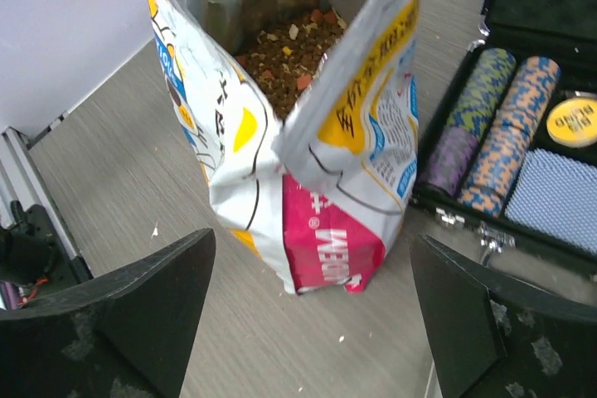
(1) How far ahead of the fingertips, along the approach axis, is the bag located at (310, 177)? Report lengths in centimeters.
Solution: 4.3 centimeters
